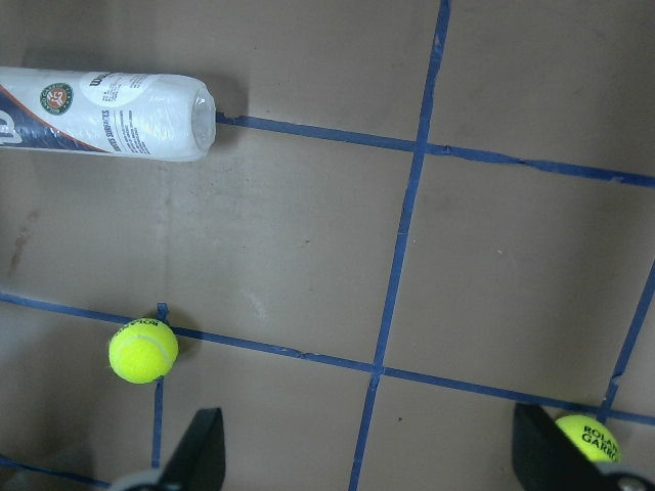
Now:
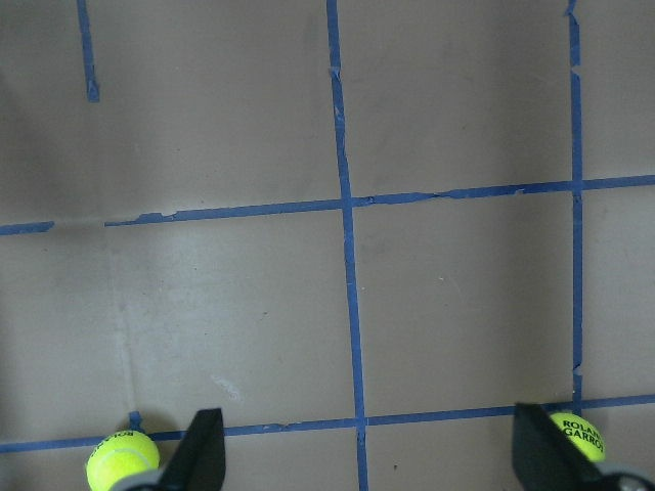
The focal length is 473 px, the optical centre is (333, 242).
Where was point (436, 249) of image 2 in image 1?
[504, 219]
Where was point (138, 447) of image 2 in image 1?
[160, 338]
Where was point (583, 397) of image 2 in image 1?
[613, 407]
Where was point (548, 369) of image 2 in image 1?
[584, 371]
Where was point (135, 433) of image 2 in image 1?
[160, 323]
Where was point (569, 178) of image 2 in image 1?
out of view
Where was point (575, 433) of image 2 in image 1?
[594, 441]
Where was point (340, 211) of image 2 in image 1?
[411, 154]
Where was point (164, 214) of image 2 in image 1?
[226, 115]
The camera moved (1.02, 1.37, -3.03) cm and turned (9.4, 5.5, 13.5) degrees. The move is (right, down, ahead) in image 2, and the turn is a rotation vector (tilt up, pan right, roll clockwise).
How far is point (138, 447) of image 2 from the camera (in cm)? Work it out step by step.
Match in image 1: (160, 338)
Lens distortion: small
Corrected for the turn = (160, 338) rotated by (-9.4, -5.5, -13.5) degrees = (135, 476)
Disparity in y = 476 - 447 = 29 px
Pixels from centre = 476 - 242 = 234 px
Depth = (focal length × move down - pixels from centre × move ahead) / disparity = (473 × 1.37 - 234 × (-3.03)) / 29 = (648.01 - (-709.02)) / 29 = 1357.03 / 29 = 46.8 cm
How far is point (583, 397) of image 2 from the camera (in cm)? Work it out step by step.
Match in image 1: (613, 407)
Lens distortion: small
Corrected for the turn = (613, 407) rotated by (-9.4, -5.5, -13.5) degrees = (609, 420)
Disparity in x = 609 - 583 = 26 px
Pixels from centre = 609 - 333 = 276 px
Depth = (focal length × move right - pixels from centre × move ahead) / disparity = (473 × 1.02 - 276 × (-3.03)) / 26 = (482.46 - (-836.28)) / 26 = 1318.74 / 26 = 50.7 cm
